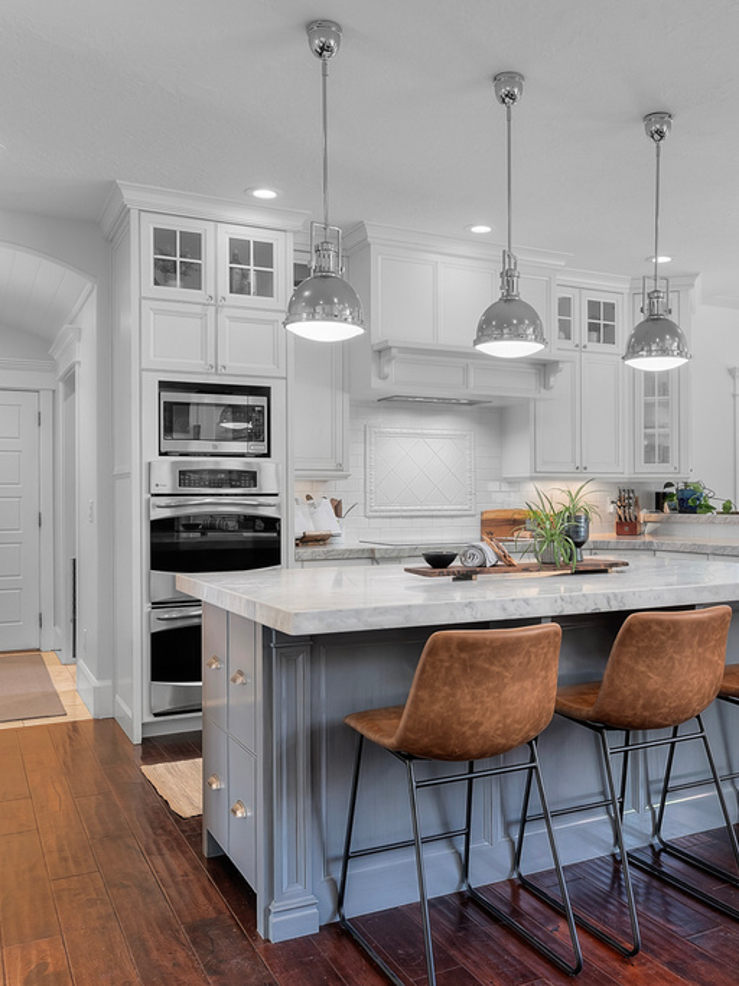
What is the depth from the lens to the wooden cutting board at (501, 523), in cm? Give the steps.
Opposite edges: (480, 518), (528, 518)
Real size across the line of sight ≈ 33.6 cm
Apparent size = 528 - 480 = 48 px
Focal length ≈ 890 px
Distance from the camera = focal length * real size / apparent size = 890 * 33.6 / 48 = 623.0 cm
